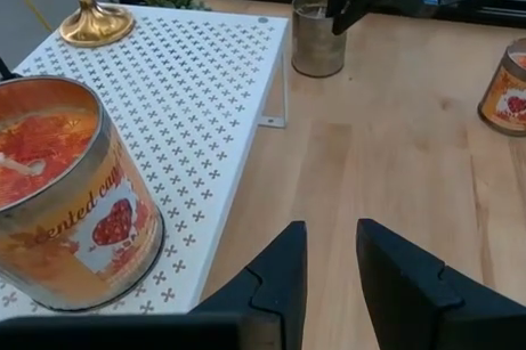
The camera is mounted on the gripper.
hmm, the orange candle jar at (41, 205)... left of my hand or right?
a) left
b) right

a

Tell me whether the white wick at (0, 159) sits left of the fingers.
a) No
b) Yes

b

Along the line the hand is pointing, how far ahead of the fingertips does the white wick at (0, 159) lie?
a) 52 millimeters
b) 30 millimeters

a

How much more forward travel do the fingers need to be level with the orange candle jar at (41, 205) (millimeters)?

17 millimeters

